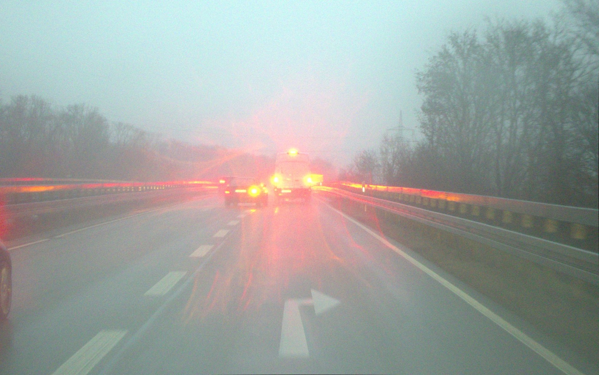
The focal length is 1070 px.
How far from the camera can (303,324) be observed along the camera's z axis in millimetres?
10656

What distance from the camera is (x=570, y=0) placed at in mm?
22724

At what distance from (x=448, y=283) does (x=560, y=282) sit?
5.12 feet

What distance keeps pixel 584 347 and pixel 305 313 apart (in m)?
3.18

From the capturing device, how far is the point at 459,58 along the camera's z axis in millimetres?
44765

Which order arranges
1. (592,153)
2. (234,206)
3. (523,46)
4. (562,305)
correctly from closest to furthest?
(562,305)
(592,153)
(523,46)
(234,206)

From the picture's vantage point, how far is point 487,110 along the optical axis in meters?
43.9

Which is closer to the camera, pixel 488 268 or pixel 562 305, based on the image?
pixel 562 305

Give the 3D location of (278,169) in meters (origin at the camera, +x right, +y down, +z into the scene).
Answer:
(-1.01, -0.75, 56.34)

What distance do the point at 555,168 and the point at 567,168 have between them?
1.29ft

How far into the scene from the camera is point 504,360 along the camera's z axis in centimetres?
876

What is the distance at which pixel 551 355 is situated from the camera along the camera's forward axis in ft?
29.3

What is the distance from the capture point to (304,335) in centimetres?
983

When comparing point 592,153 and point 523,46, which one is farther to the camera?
point 523,46

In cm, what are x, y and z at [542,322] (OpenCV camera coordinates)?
(249, 140, 1087)

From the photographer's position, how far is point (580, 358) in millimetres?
8682

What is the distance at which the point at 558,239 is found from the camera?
44.9ft

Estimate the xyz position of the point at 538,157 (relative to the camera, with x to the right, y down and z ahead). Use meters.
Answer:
(6.77, -0.73, 29.94)

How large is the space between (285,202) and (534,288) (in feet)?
139

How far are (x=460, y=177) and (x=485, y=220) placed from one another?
77.8 feet

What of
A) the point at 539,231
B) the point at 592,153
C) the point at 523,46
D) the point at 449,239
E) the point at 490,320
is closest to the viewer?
the point at 490,320

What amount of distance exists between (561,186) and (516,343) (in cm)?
2107

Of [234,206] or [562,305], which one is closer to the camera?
[562,305]
